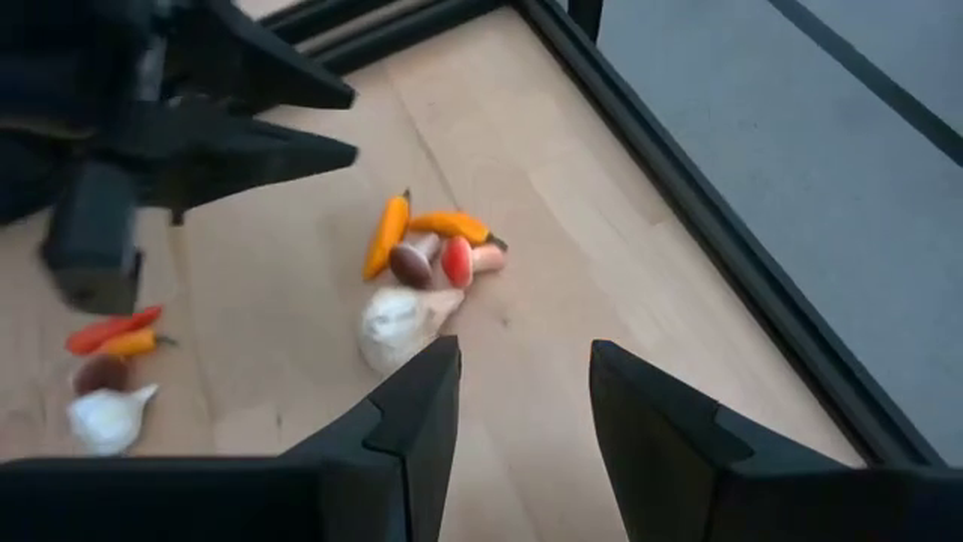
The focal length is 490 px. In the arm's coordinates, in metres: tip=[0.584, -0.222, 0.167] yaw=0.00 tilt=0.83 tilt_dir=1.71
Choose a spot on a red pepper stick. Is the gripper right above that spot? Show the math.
Red pepper stick: pixel (85, 341)
Going straight down, the gripper lands at: (551, 445)
Offset right in the image ≈ -0.272 m
Offset up in the image ≈ 0.057 m
Image right, in the arm's axes = (cos(yaw), sin(yaw)) = (cos(0.00), sin(0.00)) = (1.000, 0.000)
Image up, in the arm's axes = (-sin(yaw), cos(yaw)) = (0.000, 1.000)
Move = offset right * image right + offset up * image up = -0.272 * (1.000, 0.000) + 0.057 * (0.000, 1.000) = (-0.272, 0.057) m
Goal = tip + move = (0.584, -0.222) + (-0.272, 0.057) = (0.312, -0.165) m
Length of the move = sqrt((-0.272)^2 + 0.057^2) = 0.278 m
Lined up (within 0.02 m)? 0.278 >= 0.02, so no
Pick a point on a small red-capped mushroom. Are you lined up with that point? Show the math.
Small red-capped mushroom: pixel (467, 261)
Going straight down, the gripper lands at: (551, 445)
Offset right in the image ≈ -0.041 m
Offset up in the image ≈ 0.094 m
Image right, in the arm's axes = (cos(yaw), sin(yaw)) = (cos(0.00), sin(0.00)) = (1.000, 0.000)
Image up, in the arm's axes = (-sin(yaw), cos(yaw)) = (0.000, 1.000)
Move = offset right * image right + offset up * image up = -0.041 * (1.000, 0.000) + 0.094 * (0.000, 1.000) = (-0.041, 0.094) m
Goal = tip + move = (0.584, -0.222) + (-0.041, 0.094) = (0.543, -0.128) m
Length of the move = sqrt((-0.041)^2 + 0.094^2) = 0.103 m
Lined up (within 0.02 m)? 0.103 >= 0.02, so no
